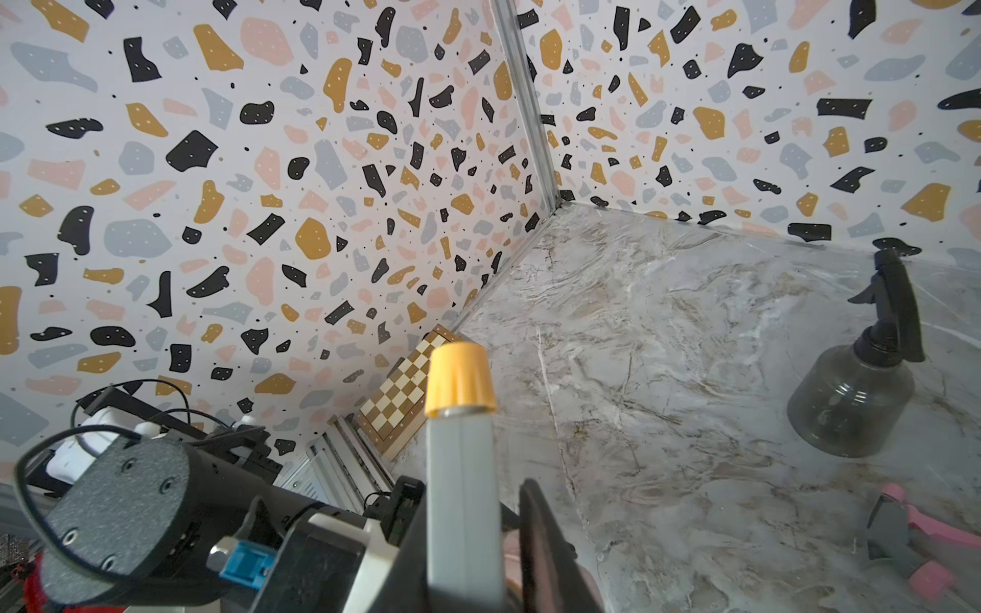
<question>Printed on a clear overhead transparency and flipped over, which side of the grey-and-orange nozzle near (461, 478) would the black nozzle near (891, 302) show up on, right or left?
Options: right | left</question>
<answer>left</answer>
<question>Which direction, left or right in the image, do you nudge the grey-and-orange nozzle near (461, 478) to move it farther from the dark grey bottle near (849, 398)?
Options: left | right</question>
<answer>left</answer>
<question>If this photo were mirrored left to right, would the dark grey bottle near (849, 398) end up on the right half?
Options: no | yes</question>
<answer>no</answer>
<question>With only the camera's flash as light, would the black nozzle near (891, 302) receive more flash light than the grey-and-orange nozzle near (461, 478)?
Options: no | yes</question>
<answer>no</answer>
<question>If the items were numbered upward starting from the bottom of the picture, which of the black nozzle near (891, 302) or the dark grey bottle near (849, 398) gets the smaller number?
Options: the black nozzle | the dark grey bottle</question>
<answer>the dark grey bottle</answer>
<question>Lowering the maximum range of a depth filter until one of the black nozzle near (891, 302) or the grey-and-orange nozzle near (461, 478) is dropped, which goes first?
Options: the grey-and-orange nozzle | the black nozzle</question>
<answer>the black nozzle</answer>
